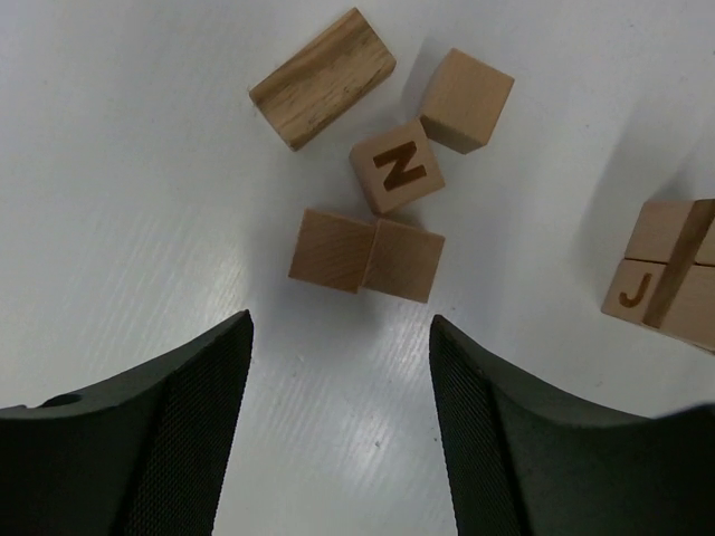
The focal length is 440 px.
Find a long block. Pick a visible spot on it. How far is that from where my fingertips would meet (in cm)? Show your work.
Where the fingertips would meet: at (338, 322), depth ≈ 14.9 cm
Long block: at (322, 78), depth ≈ 18.7 cm
Ahead = object depth − fingertip depth = 18.7 − 14.9 = 3.8 cm
Right of the fingertips ≈ -0.9 cm
Down from the fingertips ≈ -10.0 cm
Distance = √(ahead² + right² + down²) = √(3.8² + (-0.9)² + (-10.0)²) = 10.7 cm
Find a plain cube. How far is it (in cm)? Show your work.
Location: (467, 98)
Edges: (442, 144), (483, 63)
Size in pixels = √((483 − 442)² + (144 − 63)²) = 91 px
Actual size ≈ 3.8 cm
Distance from the camera = focal length × actual size ÷ size in pixels = 440 × 3.8 ÷ 91 = 18.4 cm
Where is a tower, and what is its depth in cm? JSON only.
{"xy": [668, 279], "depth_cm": 18.8}
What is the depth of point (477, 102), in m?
0.178
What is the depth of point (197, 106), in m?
0.197
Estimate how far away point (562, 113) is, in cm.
21.1
